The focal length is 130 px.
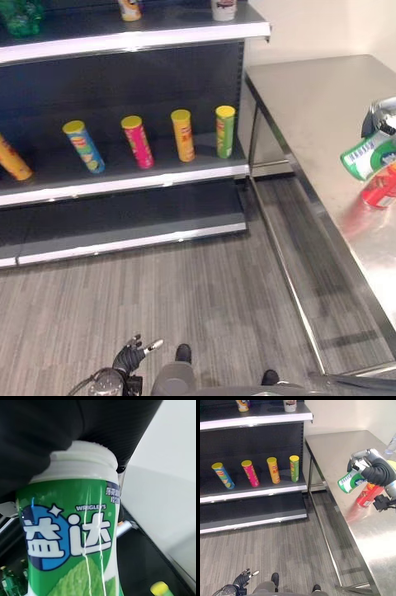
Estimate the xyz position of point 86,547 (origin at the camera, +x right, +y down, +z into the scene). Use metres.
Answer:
(-0.006, 0.024, 0.062)

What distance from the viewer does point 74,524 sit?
0.203 ft

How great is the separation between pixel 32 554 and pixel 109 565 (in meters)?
0.040

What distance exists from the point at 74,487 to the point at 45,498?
0.015 metres

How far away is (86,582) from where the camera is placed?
6.3cm

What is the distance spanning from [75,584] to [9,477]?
0.060m

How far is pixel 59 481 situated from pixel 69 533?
0.086 feet

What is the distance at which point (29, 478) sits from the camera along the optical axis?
2.42 inches

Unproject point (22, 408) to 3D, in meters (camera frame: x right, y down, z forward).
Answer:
(-0.026, -0.031, 0.044)

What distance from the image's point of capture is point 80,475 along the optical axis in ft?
0.209

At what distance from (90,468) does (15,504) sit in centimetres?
4.9

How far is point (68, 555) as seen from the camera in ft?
0.196

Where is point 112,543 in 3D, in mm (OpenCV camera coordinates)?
(8, 25, 71)

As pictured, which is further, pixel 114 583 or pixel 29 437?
pixel 114 583

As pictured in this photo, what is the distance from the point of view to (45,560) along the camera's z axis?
0.196ft

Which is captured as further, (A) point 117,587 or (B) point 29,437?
(A) point 117,587

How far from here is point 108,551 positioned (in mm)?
68

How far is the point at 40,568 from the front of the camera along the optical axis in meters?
0.060

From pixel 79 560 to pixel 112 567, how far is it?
0.81 inches

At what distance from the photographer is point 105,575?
66mm
